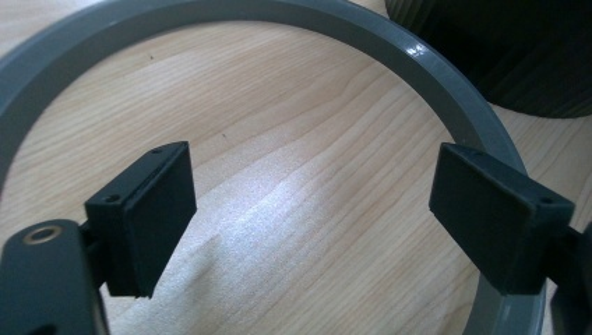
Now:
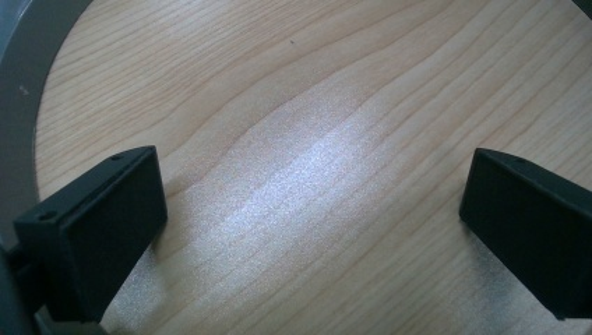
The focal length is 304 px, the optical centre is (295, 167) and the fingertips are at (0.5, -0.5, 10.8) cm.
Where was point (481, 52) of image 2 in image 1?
[366, 143]
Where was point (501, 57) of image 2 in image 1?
[380, 147]
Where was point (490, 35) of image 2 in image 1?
[373, 130]
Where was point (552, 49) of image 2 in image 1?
[414, 142]
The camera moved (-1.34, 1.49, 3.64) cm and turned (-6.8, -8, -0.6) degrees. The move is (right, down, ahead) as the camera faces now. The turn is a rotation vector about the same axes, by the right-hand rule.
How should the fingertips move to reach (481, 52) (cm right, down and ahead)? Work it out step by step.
Match in image 1: (366, 143)
Lens distortion: small
Without the rotation = (366, 143) rotated by (6.8, 8, 0.6) degrees = (415, 105)
Disparity in x = 415 − 481 = -66 px
Pixels from centre = 415 − 295 = 120 px
Depth = (focal length × move right − pixels from centre × move ahead) ÷ disparity = (304 × (-1.34) − 120 × 3.64) ÷ (-66) = (-407.36 − 436.8) ÷ (-66) = -844.16 ÷ (-66) = 12.8 cm
Right of the camera = (x − centre x) × depth ÷ focal length = (481 − 295) × 12.8 ÷ 304 = 7.8 cm
Down from the camera = (y − centre y) × depth ÷ focal length = (52 − 167) × 12.8 ÷ 304 = -4.8 cm
Offset = (right, down, depth) − fingertips = (7.8, -4.8, 12.8) − (0.5, -0.5, 10.8) = (7.3, -4.3, 2.0) cm
Would the fingertips close on that exact spot? no
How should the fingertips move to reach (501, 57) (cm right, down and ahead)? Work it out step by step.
Match in image 1: (380, 147)
Lens distortion: small
Without the rotation = (380, 147) rotated by (6.8, 8, 0.6) degrees = (430, 109)
Disparity in x = 430 − 501 = -71 px
Pixels from centre = 430 − 295 = 135 px
Depth = (focal length × move right − pixels from centre × move ahead) ÷ disparity = (304 × (-1.34) − 135 × 3.64) ÷ (-71) = (-407.36 − 491.4) ÷ (-71) = -898.76 ÷ (-71) = 12.7 cm
Right of the camera = (x − centre x) × depth ÷ focal length = (501 − 295) × 12.7 ÷ 304 = 8.6 cm
Down from the camera = (y − centre y) × depth ÷ focal length = (57 − 167) × 12.7 ÷ 304 = -4.6 cm
Offset = (right, down, depth) − fingertips = (8.6, -4.6, 12.7) − (0.5, -0.5, 10.8) = (8.1, -4.1, 1.9) cm
Would the fingertips close on that exact spot? no
